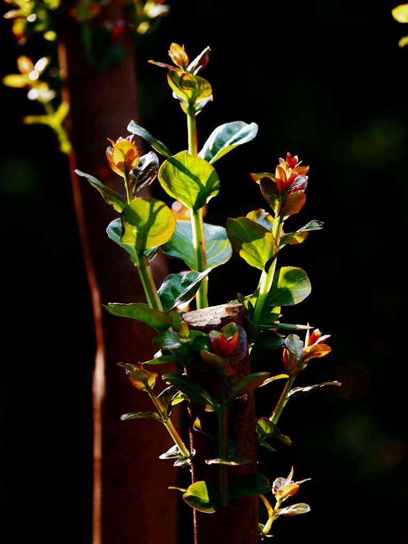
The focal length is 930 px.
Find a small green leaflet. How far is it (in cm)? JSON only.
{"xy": [187, 249], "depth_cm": 38.8}
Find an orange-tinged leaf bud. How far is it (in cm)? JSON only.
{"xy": [123, 156], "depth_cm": 33.9}
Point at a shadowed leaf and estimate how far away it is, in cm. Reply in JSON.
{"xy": [105, 191], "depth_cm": 33.6}
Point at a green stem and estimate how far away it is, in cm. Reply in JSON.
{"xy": [197, 218], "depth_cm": 37.8}
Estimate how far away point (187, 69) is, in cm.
36.7
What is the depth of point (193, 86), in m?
0.360
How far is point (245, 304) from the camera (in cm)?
36.6
